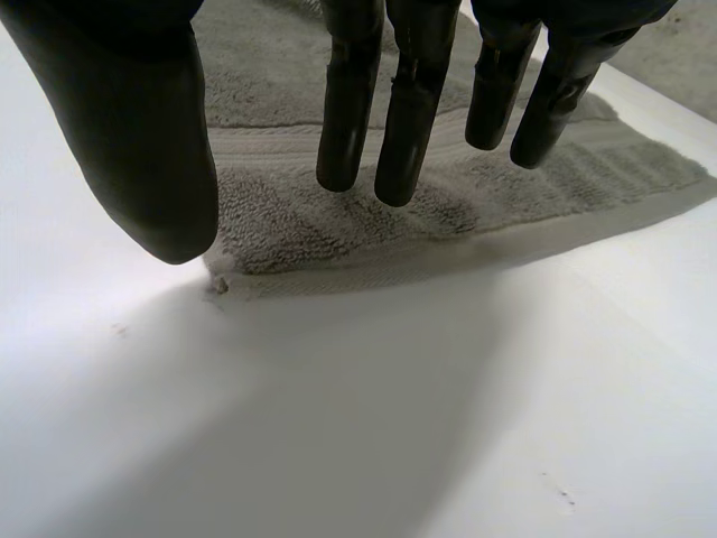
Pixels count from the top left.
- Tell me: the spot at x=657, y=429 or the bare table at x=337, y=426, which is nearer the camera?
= bare table at x=337, y=426
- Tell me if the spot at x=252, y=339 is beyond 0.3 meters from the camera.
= No.
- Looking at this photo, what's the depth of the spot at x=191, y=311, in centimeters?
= 13.9
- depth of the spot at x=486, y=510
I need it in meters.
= 0.126
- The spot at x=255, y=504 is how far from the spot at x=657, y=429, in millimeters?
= 146
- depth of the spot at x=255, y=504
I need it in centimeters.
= 11.0
